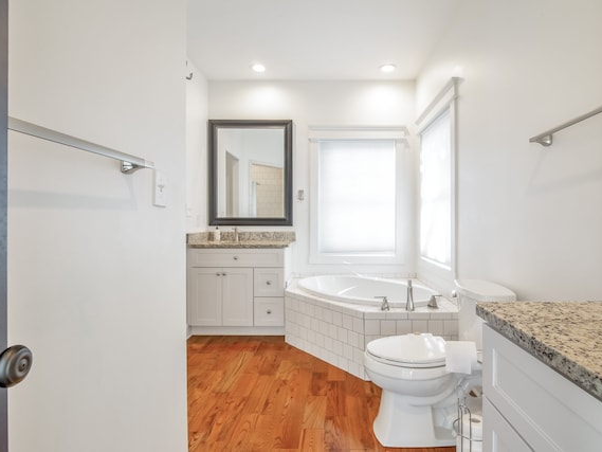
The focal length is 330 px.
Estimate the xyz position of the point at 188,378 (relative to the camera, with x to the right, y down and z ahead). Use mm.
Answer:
(-786, 1070, 2340)

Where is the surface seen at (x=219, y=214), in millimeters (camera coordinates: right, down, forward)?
(-885, -127, 3621)

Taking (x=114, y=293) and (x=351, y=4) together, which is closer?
(x=114, y=293)

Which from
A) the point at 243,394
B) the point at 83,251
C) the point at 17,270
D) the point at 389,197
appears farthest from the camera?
the point at 389,197

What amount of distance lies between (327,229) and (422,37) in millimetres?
1959

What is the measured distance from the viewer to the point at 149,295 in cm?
104

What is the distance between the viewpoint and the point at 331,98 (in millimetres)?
3554

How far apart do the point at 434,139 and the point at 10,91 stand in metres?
2.95

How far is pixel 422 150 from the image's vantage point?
325 cm

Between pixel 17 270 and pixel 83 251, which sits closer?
pixel 17 270

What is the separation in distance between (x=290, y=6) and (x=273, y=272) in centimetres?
216

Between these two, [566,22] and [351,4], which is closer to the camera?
[566,22]

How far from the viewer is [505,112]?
171 cm

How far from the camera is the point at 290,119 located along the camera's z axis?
3.57 metres

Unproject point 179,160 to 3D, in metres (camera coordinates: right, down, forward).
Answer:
(-0.47, -0.25, 1.28)

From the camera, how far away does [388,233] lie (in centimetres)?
354

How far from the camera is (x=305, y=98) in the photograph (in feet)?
11.7

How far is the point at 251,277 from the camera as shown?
10.3ft

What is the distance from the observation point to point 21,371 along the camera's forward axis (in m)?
0.41

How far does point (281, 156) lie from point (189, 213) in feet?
3.70

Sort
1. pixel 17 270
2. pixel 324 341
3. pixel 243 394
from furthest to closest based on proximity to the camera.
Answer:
1. pixel 324 341
2. pixel 243 394
3. pixel 17 270

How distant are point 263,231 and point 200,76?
1.71 m

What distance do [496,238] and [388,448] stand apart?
1215mm
